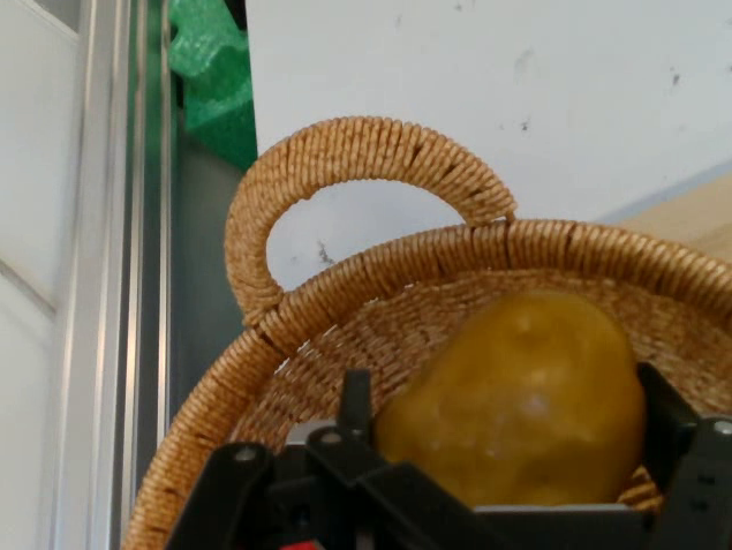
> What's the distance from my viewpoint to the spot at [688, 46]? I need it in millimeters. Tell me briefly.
In camera coordinates, the spot at [688, 46] has a depth of 318 millimeters.
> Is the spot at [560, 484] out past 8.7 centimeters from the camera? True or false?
True.
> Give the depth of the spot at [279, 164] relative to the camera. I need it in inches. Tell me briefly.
The distance between the lens and the spot at [279, 164] is 8.8 inches.
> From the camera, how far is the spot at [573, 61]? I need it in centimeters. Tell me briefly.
The z-distance from the camera to the spot at [573, 61] is 34.5 centimeters.
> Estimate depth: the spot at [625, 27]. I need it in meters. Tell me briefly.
In camera coordinates, the spot at [625, 27] has a depth of 0.337 meters.
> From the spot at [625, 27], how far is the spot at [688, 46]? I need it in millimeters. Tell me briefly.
As the crow flies, the spot at [625, 27] to the spot at [688, 46] is 33 millimeters.
